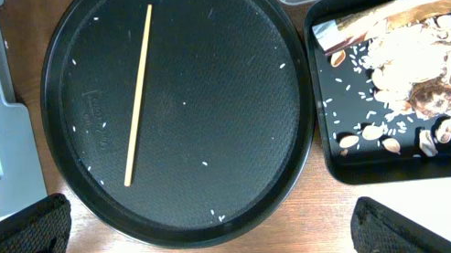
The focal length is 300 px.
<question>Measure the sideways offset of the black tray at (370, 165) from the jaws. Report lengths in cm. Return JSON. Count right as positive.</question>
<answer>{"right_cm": 17.0}</answer>
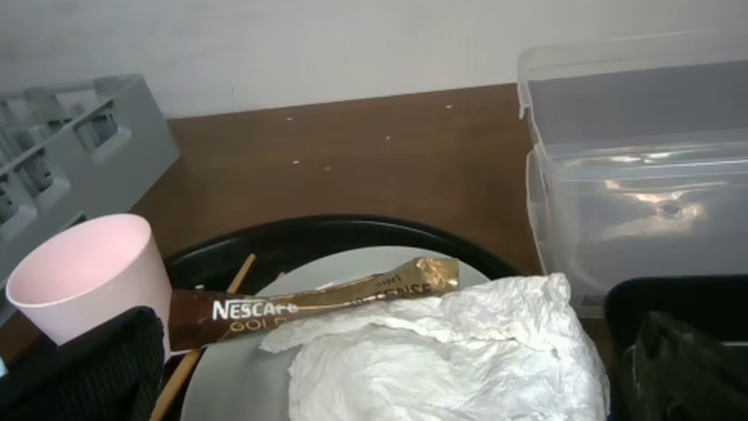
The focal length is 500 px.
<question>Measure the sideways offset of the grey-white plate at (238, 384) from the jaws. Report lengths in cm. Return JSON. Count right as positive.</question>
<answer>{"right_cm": -9.3}</answer>
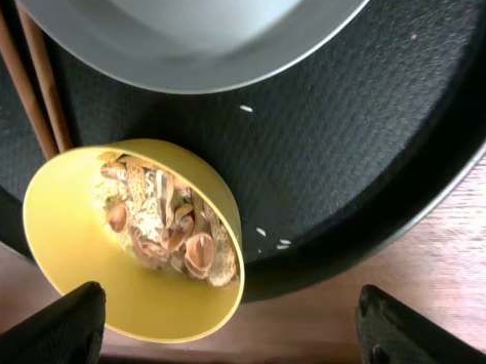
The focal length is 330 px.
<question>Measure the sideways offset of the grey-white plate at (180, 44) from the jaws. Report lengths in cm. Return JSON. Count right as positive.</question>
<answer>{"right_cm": -2.4}</answer>
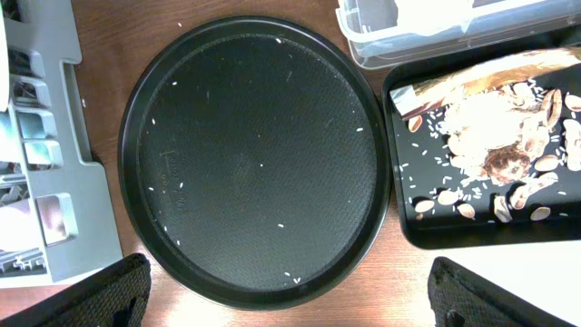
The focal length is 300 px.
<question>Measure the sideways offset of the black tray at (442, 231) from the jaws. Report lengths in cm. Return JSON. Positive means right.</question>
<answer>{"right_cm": 16.5}</answer>
